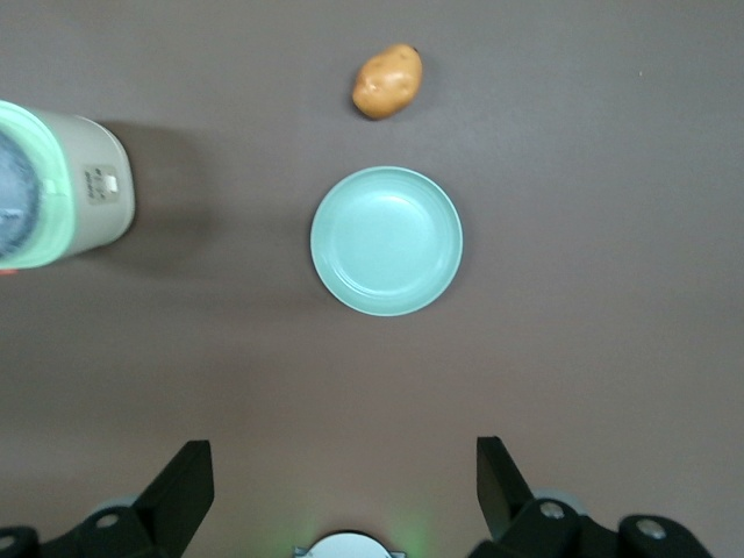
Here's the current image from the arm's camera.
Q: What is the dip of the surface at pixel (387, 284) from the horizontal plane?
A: 2°
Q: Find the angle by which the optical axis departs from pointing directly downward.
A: 14°
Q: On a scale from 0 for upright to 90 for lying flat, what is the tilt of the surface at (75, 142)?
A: 5°
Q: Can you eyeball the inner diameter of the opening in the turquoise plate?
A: 0.183 m
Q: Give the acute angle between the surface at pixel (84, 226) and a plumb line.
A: 4°
